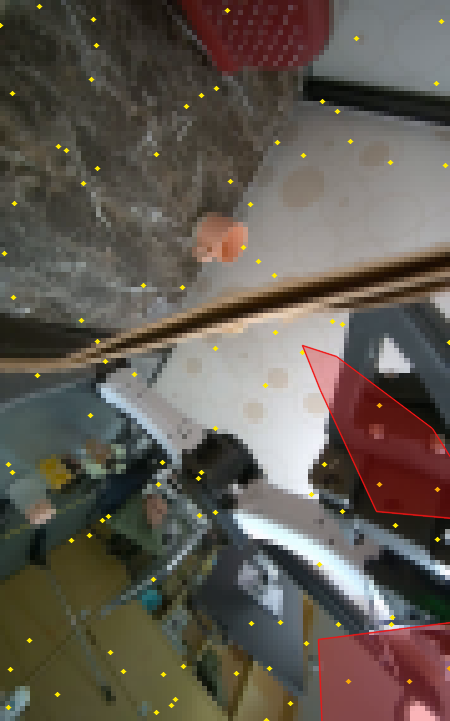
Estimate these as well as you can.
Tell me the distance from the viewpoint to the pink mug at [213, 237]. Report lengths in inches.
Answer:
About 21.7 inches.
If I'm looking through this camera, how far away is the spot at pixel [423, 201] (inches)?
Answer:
About 21.7 inches.
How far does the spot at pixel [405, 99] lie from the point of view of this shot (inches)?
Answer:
About 21.4 inches.
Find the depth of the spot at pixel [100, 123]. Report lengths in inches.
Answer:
About 13.8 inches.
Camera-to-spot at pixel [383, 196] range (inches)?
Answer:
About 22.9 inches.
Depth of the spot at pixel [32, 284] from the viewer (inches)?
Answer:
About 16.0 inches.
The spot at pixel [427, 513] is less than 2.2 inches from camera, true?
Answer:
No.
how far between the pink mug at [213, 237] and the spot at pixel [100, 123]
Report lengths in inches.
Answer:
About 9.9 inches.
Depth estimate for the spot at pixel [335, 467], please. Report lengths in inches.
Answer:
About 5.0 inches.
